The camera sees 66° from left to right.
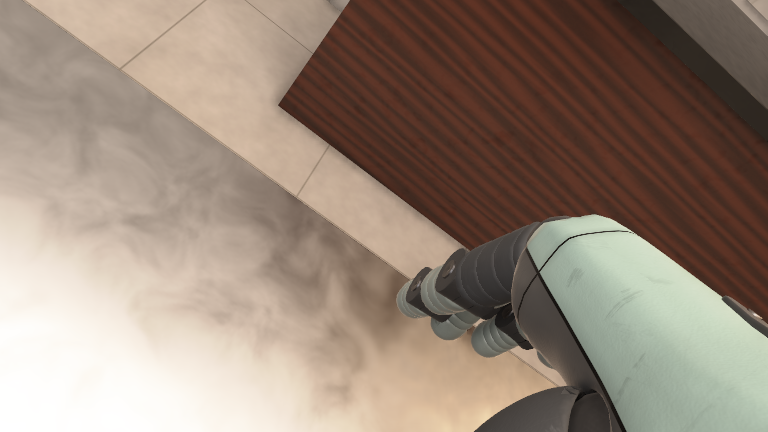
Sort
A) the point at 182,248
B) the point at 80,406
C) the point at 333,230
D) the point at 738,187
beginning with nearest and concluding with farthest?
1. the point at 80,406
2. the point at 182,248
3. the point at 333,230
4. the point at 738,187

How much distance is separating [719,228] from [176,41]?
164.2 cm

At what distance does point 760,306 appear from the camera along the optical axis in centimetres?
179.2

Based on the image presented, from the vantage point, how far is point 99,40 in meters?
1.61

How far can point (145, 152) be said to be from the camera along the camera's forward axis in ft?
1.75

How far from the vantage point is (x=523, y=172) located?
1.73 m

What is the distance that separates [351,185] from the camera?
6.115ft

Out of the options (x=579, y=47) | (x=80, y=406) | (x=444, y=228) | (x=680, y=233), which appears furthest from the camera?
(x=444, y=228)

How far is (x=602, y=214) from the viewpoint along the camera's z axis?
1.75 metres

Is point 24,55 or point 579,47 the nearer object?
point 24,55

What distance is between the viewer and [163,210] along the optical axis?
516mm

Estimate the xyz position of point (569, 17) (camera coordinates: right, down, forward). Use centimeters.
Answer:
(43.4, -46.5, 139.3)

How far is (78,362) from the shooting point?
42.3cm

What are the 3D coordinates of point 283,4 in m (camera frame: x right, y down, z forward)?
(-0.356, -0.750, 2.110)

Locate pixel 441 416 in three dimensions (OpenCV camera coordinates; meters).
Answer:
(0.055, 0.193, 0.573)

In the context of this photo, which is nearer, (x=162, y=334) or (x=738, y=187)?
(x=162, y=334)

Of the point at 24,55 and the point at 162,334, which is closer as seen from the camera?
the point at 162,334

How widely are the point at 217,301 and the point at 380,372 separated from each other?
166 millimetres

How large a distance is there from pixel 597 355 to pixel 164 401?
16.30 inches

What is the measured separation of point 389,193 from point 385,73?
43.2 centimetres

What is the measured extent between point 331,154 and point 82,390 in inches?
59.05

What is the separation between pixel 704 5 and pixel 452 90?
659mm

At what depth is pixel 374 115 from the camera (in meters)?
1.76
